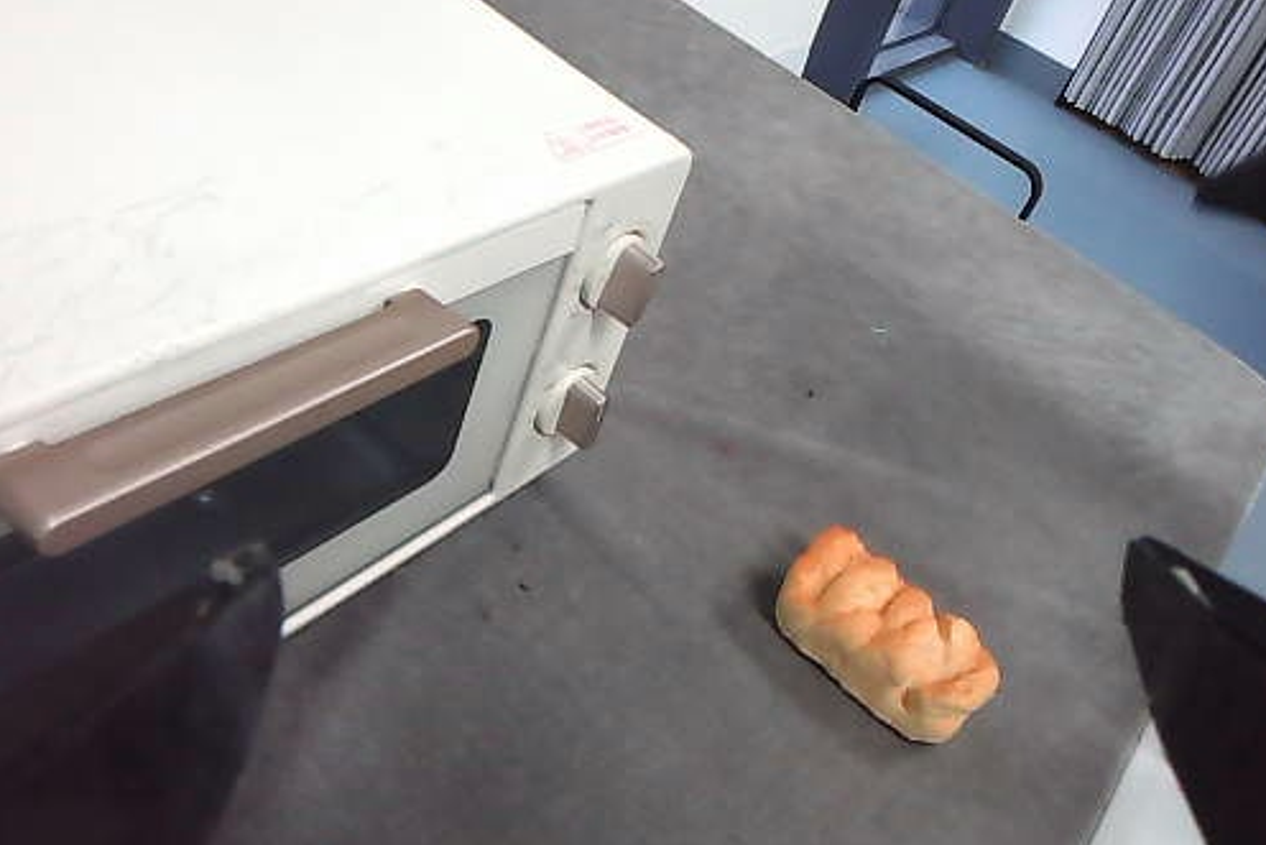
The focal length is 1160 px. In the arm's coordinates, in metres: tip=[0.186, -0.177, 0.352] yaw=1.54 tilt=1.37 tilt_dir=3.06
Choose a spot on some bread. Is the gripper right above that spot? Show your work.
Bread: pixel (904, 657)
Where the gripper would land: below the image
Error right in the image ≈ 0.168 m
Error up in the image ≈ 0.264 m
Image right, in the arm's axes = (cos(yaw), sin(yaw)) = (cos(1.54), sin(1.54)) = (0.031, 1.000)
Image up, in the arm's axes = (-sin(yaw), cos(yaw)) = (-1.000, 0.031)
Move = error right · image right + error up · image up = 0.168 · (0.031, 1.000) + 0.264 · (-1.000, 0.031) = (-0.259, 0.176) m
Goal = tip + move = (0.186, -0.177) + (-0.259, 0.176) = (-0.073, -0.001) m
Distance to move = √((-0.259)² + 0.176²) = 0.313 m
Lined up (within 0.02 m)? 0.313 ≥ 0.02, so no
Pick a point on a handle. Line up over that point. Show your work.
Handle: pixel (70, 491)
Where the gripper would land: below the image
Error right in the image ≈ -0.120 m
Error up in the image ≈ 0.114 m
Image right, in the arm's axes = (cos(yaw), sin(yaw)) = (cos(1.54), sin(1.54)) = (0.031, 1.000)
Image up, in the arm's axes = (-sin(yaw), cos(yaw)) = (-1.000, 0.031)
Move = error right · image right + error up · image up = -0.120 · (0.031, 1.000) + 0.114 · (-1.000, 0.031) = (-0.118, -0.116) m
Goal = tip + move = (0.186, -0.177) + (-0.118, -0.116) = (0.068, -0.293) m
Distance to move = √((-0.118)² + (-0.116)²) = 0.165 m
Already lined up (within 0.02 m)? 0.165 ≥ 0.02, so no
